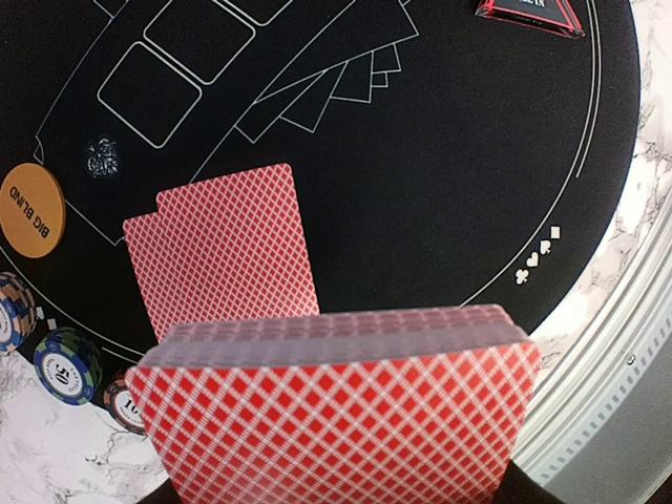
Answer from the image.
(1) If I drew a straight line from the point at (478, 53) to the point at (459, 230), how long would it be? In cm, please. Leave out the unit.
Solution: 9.0
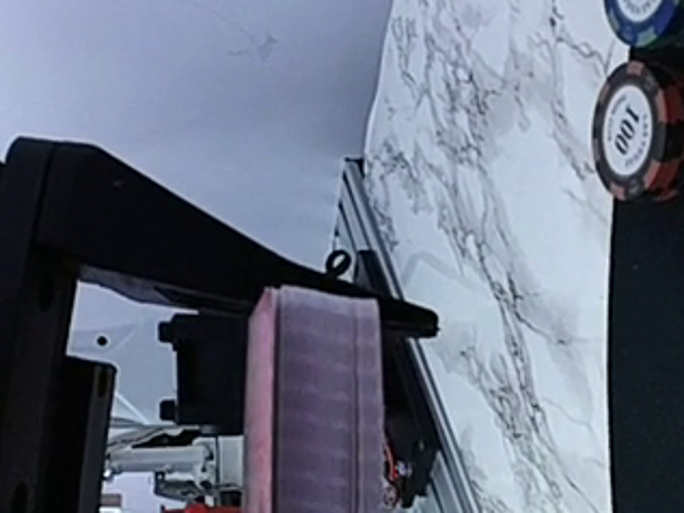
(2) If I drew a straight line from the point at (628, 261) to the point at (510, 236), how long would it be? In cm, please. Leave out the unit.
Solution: 9.8
